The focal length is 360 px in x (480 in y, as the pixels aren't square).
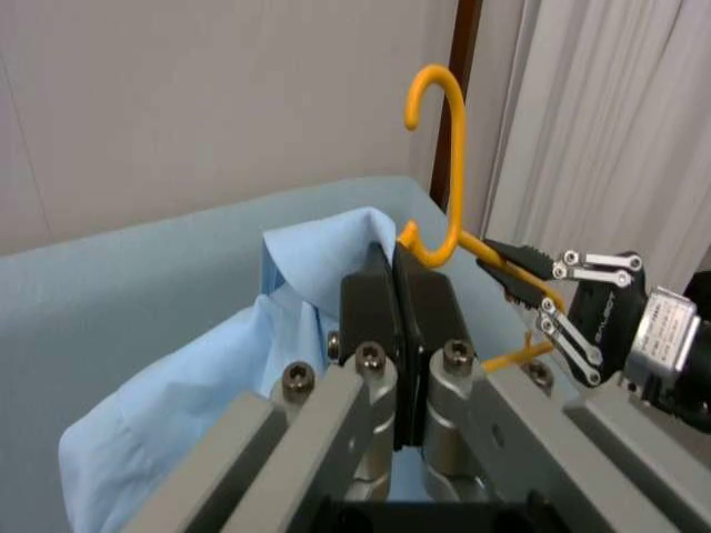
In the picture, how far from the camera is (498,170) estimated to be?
1.119 m

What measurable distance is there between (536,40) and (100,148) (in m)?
1.004

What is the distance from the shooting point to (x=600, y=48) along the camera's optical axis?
0.861 metres

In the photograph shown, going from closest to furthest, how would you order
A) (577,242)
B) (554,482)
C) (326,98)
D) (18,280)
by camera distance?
(554,482)
(18,280)
(326,98)
(577,242)

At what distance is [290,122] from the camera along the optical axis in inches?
26.01

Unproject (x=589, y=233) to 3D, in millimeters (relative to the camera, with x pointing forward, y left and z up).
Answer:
(967, -641, 67)

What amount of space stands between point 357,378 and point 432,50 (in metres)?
0.863

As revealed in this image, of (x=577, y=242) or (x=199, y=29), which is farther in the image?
(x=577, y=242)

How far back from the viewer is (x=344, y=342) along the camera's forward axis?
99 mm

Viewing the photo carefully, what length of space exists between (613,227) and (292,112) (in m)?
0.838

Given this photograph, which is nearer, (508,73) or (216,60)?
(216,60)

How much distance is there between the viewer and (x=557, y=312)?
29.4 cm

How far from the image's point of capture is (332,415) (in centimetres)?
7.2

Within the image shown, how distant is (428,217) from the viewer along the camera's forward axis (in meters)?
0.736

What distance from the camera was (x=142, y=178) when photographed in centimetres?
54.3

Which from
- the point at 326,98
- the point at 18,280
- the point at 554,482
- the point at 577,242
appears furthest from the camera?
the point at 577,242

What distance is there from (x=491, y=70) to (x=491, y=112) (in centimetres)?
9.5

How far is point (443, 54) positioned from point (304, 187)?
42.8 cm

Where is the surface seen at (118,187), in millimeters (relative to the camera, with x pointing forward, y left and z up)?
(526, 342, 88)

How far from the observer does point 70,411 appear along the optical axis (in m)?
0.449

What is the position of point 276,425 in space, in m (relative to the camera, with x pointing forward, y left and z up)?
(0.077, 0.016, -0.025)

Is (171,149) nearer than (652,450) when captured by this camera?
No

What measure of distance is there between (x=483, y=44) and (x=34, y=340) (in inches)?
40.02
